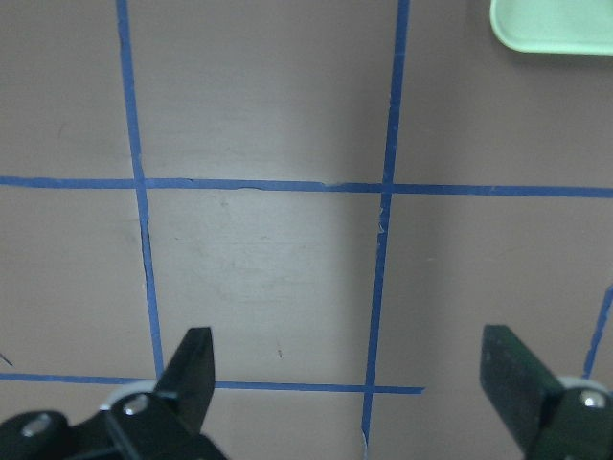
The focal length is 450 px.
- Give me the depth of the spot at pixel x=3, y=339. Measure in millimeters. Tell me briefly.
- The camera is 501 millimeters from the spot at pixel x=3, y=339.
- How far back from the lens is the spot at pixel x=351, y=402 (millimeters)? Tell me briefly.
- Around 519 millimeters.
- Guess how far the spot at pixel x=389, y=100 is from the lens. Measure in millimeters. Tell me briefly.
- 405 millimeters from the camera.
